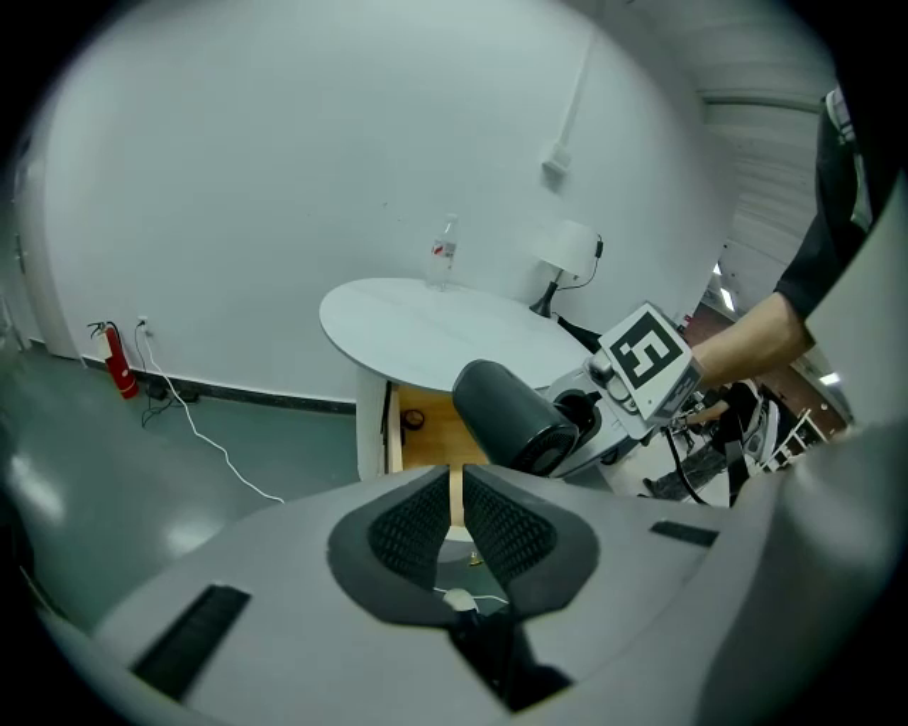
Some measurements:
From end to end, how long is the dryer?
1: 122 millimeters
2: 32 millimeters
3: 63 millimeters
1: 122 millimeters
What's the dryer's width?
1: 67 millimeters
2: 34 millimeters
1: 67 millimeters
The drawer and the dryer: which one is nearer to the camera?
1: the dryer
2: the drawer
1: the dryer
Kindly provide the distance between the drawer located at (424, 434) and the dryer located at (510, 416).
1: 374 millimeters
2: 179 millimeters
3: 259 millimeters
4: 541 millimeters
1: 374 millimeters
